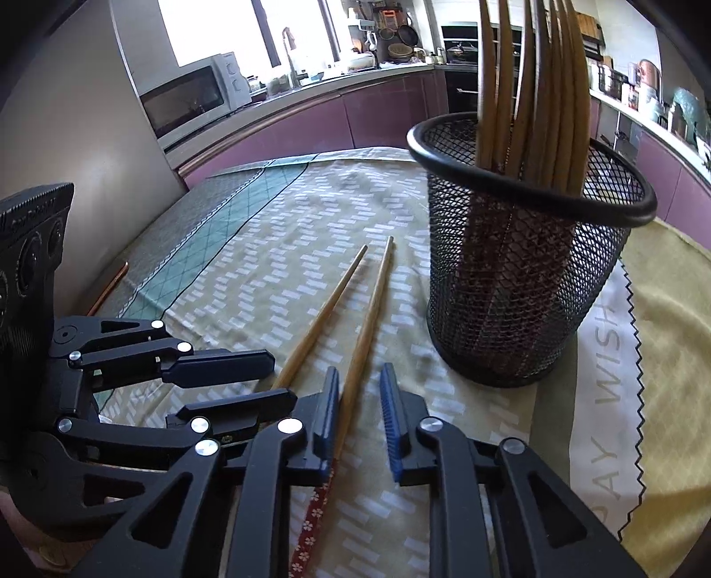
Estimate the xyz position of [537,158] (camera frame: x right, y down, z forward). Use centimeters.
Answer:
(7.4, -6.1, 8.1)

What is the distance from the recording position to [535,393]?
0.348 ft

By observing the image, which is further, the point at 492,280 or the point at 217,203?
the point at 217,203

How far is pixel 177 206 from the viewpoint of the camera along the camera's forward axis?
0.387 metres

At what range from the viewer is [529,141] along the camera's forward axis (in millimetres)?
82

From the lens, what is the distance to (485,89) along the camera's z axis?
0.259 ft

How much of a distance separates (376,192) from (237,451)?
234 millimetres

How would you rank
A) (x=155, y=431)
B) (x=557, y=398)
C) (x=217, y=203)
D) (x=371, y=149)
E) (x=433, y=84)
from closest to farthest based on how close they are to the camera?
(x=155, y=431) < (x=557, y=398) < (x=371, y=149) < (x=217, y=203) < (x=433, y=84)

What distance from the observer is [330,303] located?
0.164m

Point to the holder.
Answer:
[525, 266]

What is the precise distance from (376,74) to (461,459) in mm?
1501

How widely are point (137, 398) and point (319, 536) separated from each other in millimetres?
166

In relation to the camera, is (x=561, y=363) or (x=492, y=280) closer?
(x=492, y=280)

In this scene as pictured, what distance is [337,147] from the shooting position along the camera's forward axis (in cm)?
94.1

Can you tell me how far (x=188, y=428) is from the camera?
0.261 ft

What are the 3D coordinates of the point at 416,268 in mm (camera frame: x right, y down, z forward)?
(38, -25, 171)

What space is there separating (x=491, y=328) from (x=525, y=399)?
47 mm

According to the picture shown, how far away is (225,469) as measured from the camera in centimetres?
6.3
